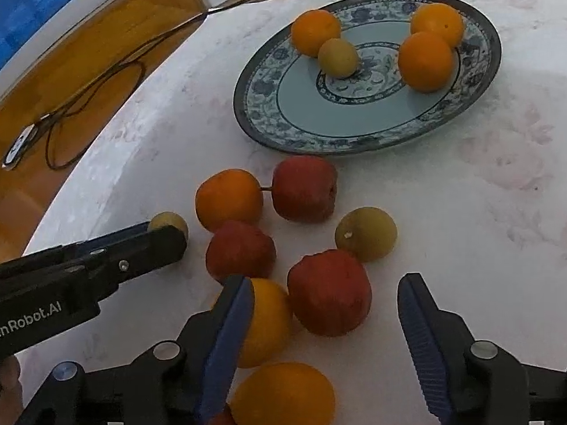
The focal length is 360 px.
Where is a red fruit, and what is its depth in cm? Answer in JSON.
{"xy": [328, 286], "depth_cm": 12.6}
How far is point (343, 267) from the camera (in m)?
0.131
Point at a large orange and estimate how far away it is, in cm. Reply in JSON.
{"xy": [286, 404], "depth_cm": 10.4}
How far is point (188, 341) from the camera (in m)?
0.078
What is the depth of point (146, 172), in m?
0.251
